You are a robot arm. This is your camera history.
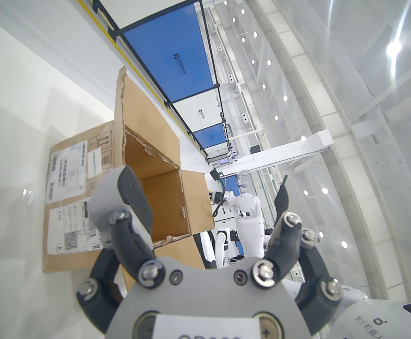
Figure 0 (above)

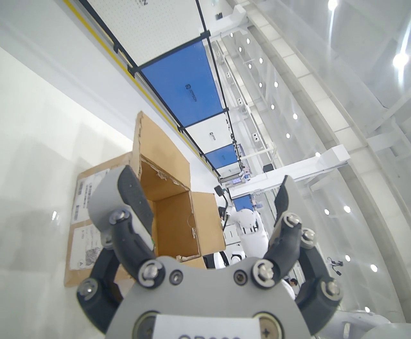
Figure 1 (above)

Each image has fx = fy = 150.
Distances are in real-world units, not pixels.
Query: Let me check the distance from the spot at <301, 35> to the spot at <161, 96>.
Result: 5.29 meters.
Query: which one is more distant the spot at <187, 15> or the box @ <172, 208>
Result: The spot at <187, 15>.
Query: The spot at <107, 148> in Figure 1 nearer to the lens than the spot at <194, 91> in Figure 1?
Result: Yes.
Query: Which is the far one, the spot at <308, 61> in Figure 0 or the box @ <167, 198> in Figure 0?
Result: The spot at <308, 61> in Figure 0.
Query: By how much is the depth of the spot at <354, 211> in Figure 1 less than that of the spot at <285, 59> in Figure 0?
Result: 0.71 meters.
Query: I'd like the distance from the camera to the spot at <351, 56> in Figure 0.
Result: 3.49 meters.
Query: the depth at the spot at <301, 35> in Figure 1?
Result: 4.59 meters.
